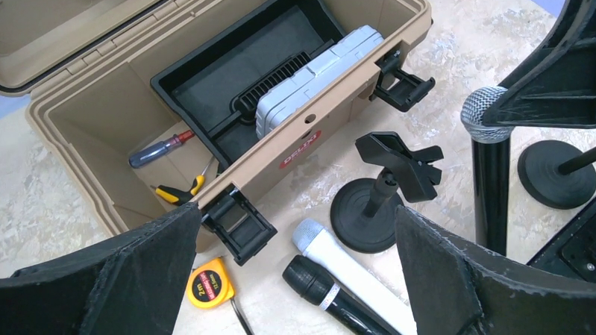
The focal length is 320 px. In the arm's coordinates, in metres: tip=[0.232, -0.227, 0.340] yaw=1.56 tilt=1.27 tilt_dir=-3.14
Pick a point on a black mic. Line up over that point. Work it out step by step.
Black mic: at (306, 277)
Where the gripper would land: (317, 271)
Gap right in the image ≈ -0.014 m
Gap up in the image ≈ -0.006 m
Image right, in the arm's axes = (cos(yaw), sin(yaw)) = (cos(1.56), sin(1.56)) = (0.011, 1.000)
Image up, in the arm's axes = (-sin(yaw), cos(yaw)) = (-1.000, 0.011)
Move = gap right × image right + gap up × image up = -0.014 × (0.011, 1.000) + (-0.006) × (-1.000, 0.011) = (0.006, -0.014) m
Goal = tip + move = (0.232, -0.227) + (0.006, -0.014) = (0.238, -0.241) m
Length of the move = √(0.006² + (-0.014)²) = 0.015 m
Already lined up (within 0.02 m)? 0.015 < 0.02, so yes
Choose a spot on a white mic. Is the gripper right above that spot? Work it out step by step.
White mic: at (320, 248)
Where the gripper would land: (317, 271)
Gap right in the image ≈ 0.004 m
Gap up in the image ≈ 0.028 m
Image right, in the arm's axes = (cos(yaw), sin(yaw)) = (cos(1.56), sin(1.56)) = (0.011, 1.000)
Image up, in the arm's axes = (-sin(yaw), cos(yaw)) = (-1.000, 0.011)
Move = gap right × image right + gap up × image up = 0.004 × (0.011, 1.000) + 0.028 × (-1.000, 0.011) = (-0.028, 0.004) m
Goal = tip + move = (0.232, -0.227) + (-0.028, 0.004) = (0.204, -0.223) m
Length of the move = √((-0.028)² + 0.004²) = 0.028 m
Lined up (within 0.02 m)? 0.028 ≥ 0.02, so no
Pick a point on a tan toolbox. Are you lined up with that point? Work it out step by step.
Tan toolbox: at (98, 30)
Where the gripper would land: (317, 271)
Gap right in the image ≈ -0.254 m
Gap up in the image ≈ 0.255 m
Image right, in the arm's axes = (cos(yaw), sin(yaw)) = (cos(1.56), sin(1.56)) = (0.011, 1.000)
Image up, in the arm's axes = (-sin(yaw), cos(yaw)) = (-1.000, 0.011)
Move = gap right × image right + gap up × image up = -0.254 × (0.011, 1.000) + 0.255 × (-1.000, 0.011) = (-0.258, -0.251) m
Goal = tip + move = (0.232, -0.227) + (-0.258, -0.251) = (-0.026, -0.478) m
Length of the move = √((-0.258)² + (-0.251)²) = 0.360 m
Lined up (within 0.02 m)? 0.360 ≥ 0.02, so no
